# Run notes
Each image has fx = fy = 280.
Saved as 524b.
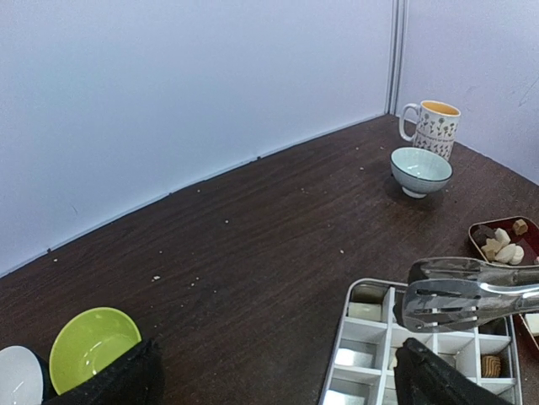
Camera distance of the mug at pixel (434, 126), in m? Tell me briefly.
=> 0.483 m or so.
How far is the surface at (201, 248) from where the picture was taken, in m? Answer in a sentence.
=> It's about 0.391 m away.
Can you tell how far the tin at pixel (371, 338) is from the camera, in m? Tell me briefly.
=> 0.241 m, roughly.
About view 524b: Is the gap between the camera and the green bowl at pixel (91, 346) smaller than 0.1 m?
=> no
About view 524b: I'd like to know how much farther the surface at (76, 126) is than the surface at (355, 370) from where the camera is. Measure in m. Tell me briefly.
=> Something like 0.167 m.
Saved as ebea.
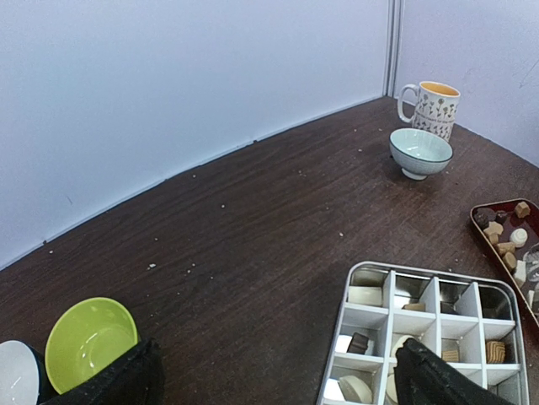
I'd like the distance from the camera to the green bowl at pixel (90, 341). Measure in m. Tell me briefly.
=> Roughly 0.244 m.
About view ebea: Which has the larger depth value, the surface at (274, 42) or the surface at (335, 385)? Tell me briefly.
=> Farther: the surface at (274, 42)
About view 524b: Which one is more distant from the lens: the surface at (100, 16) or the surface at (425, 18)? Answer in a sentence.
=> The surface at (425, 18) is the farther one.
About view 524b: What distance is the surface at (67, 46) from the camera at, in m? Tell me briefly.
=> 0.297 m or so.
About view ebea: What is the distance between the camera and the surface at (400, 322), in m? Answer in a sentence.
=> The surface at (400, 322) sits about 0.228 m away.
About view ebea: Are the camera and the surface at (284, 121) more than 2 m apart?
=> no
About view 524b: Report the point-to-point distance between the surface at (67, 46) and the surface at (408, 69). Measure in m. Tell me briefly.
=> Approximately 0.837 m.
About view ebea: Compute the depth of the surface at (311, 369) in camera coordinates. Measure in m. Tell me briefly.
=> Roughly 0.238 m from the viewpoint.
